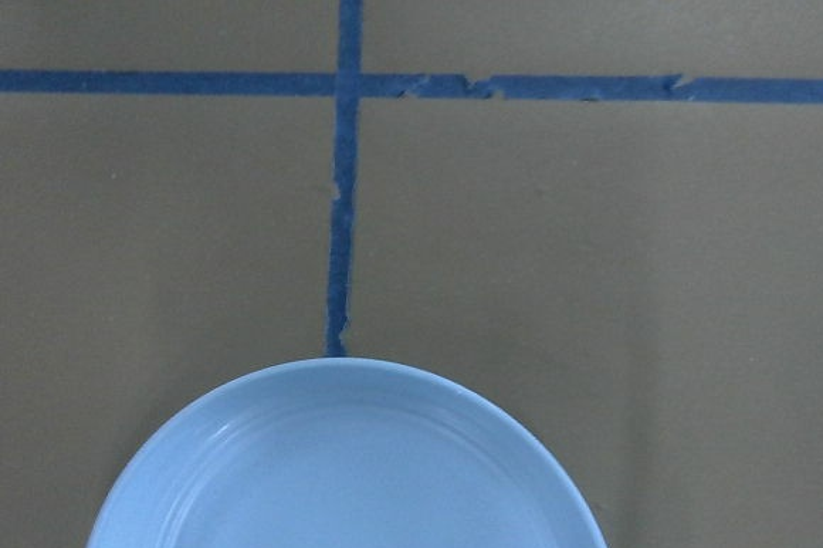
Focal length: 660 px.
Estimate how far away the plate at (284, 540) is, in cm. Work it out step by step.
True size ~ 18.3 cm
Edge pixels: (97, 518), (593, 518)
Apparent size = 593 - 97 = 496 px
Depth = focal length * true size / apparent size = 660 * 18.3 / 496 = 24.4 cm
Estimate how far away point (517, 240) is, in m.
0.263
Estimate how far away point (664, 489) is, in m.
0.258
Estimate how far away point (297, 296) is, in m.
0.269
